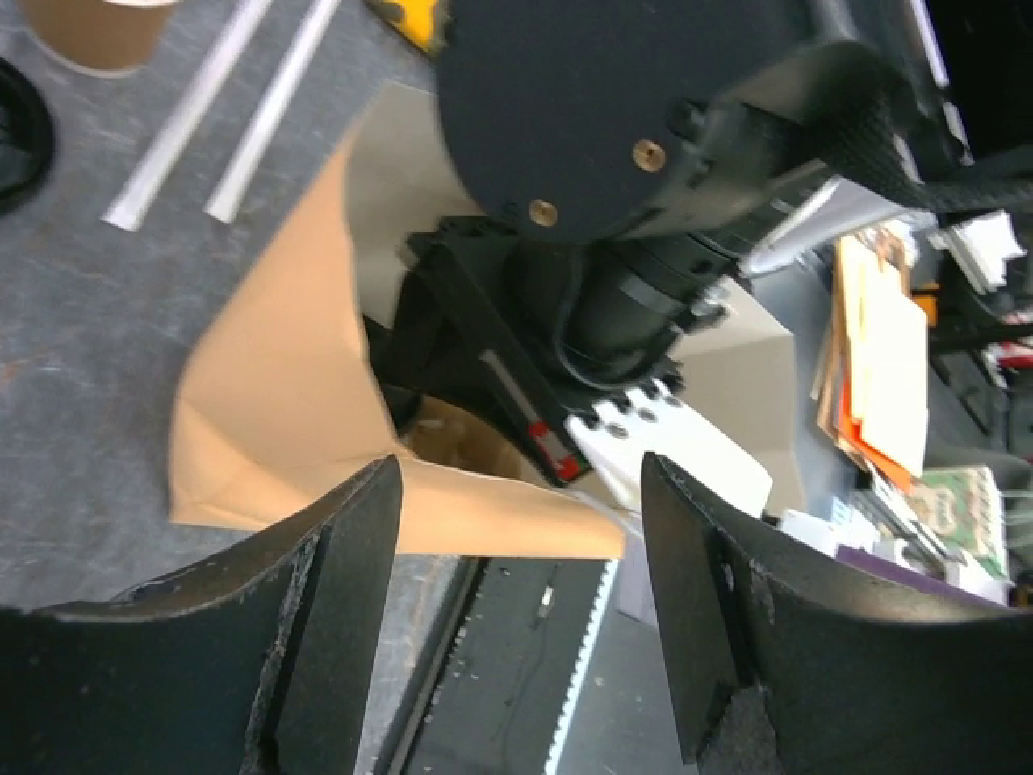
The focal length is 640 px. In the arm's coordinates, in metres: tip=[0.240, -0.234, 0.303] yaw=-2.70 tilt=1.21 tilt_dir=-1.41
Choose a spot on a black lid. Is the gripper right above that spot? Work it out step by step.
Black lid: pixel (26, 125)
Going straight down, the gripper lands at: (237, 514)
Gap right in the image ≈ -0.130 m
Gap up in the image ≈ 0.198 m
Image right, in the arm's axes = (cos(yaw), sin(yaw)) = (cos(-2.70), sin(-2.70)) = (-0.904, -0.427)
Image up, in the arm's axes = (-sin(yaw), cos(yaw)) = (0.427, -0.904)
Move = gap right * image right + gap up * image up = -0.130 * (-0.904, -0.427) + 0.198 * (0.427, -0.904) = (0.202, -0.123) m
New position = tip + move = (0.240, -0.234) + (0.202, -0.123) = (0.442, -0.357) m
Distance to move = sqrt(0.202^2 + (-0.123)^2) = 0.237 m
Lined up (within 0.02 m)? 0.237 >= 0.02, so no
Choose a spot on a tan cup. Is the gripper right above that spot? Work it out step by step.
Tan cup: pixel (105, 39)
Going straight down, the gripper lands at: (237, 514)
Gap right in the image ≈ -0.103 m
Gap up in the image ≈ 0.246 m
Image right, in the arm's axes = (cos(yaw), sin(yaw)) = (cos(-2.70), sin(-2.70)) = (-0.904, -0.427)
Image up, in the arm's axes = (-sin(yaw), cos(yaw)) = (0.427, -0.904)
Move = gap right * image right + gap up * image up = -0.103 * (-0.904, -0.427) + 0.246 * (0.427, -0.904) = (0.198, -0.178) m
New position = tip + move = (0.240, -0.234) + (0.198, -0.178) = (0.438, -0.412) m
Distance to move = sqrt(0.198^2 + (-0.178)^2) = 0.266 m
Lined up (within 0.02 m)? 0.266 >= 0.02, so no
